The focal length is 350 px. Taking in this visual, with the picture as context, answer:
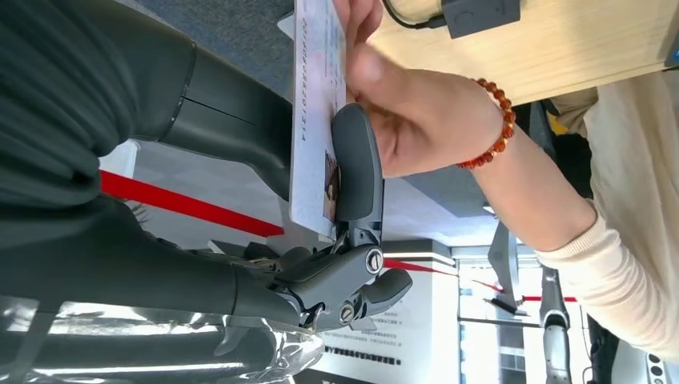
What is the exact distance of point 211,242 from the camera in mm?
1042

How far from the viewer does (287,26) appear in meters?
1.456

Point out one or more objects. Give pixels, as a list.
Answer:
- reddish bead bracelet (508,117)
